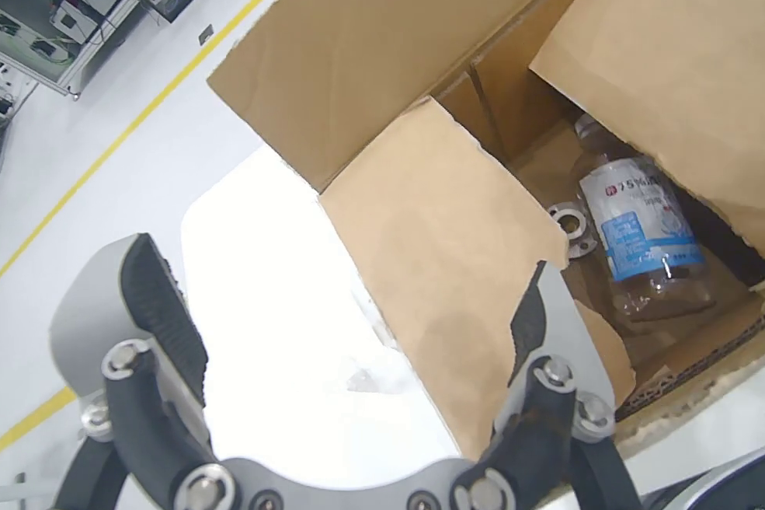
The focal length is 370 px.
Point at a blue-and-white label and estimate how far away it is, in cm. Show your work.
Position in the image: (644, 230)
Opposite edges: (619, 160), (658, 268)
Apparent size = √((658 − 619)² + (268 − 160)²) = 115 px
Actual size ≈ 8.8 cm
Distance = focal length × actual size / apparent size = 370 × 8.8 / 115 = 28.3 cm
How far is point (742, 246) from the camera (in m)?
0.271
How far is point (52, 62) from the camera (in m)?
2.659
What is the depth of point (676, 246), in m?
0.263
